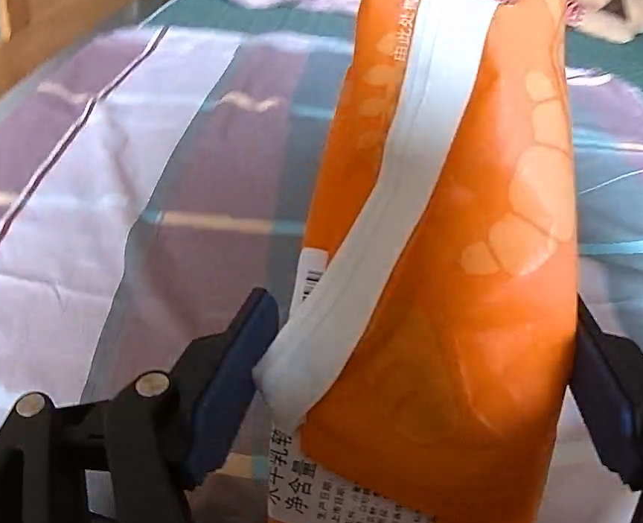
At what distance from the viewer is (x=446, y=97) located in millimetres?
92

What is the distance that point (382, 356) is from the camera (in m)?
0.099

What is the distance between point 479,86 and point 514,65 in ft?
0.033

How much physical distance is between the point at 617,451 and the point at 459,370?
3.8 cm

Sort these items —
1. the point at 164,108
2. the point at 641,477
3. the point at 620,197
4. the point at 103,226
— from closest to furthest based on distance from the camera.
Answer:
1. the point at 641,477
2. the point at 103,226
3. the point at 620,197
4. the point at 164,108

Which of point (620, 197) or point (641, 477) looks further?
point (620, 197)

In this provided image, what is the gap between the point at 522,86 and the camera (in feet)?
0.292

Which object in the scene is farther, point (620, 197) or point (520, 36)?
point (620, 197)

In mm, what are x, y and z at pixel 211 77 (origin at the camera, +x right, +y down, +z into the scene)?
(-161, -247, 589)

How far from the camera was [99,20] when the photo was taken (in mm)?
676

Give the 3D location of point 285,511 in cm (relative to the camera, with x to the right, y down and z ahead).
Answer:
(-1.2, 6.4, 10.4)

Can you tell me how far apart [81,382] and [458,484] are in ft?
0.911

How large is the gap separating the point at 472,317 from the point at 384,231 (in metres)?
0.026

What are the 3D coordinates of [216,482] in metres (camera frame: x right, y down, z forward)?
(-0.068, 0.136, 0.253)

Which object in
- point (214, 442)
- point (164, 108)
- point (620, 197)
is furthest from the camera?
point (164, 108)

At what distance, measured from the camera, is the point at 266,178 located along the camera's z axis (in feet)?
1.452

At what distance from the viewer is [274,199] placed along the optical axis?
1.385ft

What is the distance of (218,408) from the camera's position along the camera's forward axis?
0.283ft

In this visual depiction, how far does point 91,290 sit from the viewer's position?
1.102 ft

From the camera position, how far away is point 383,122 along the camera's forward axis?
0.101 m

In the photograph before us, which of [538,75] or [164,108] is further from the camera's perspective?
[164,108]

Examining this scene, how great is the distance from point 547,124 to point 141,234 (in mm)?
358

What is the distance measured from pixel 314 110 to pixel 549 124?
477 mm
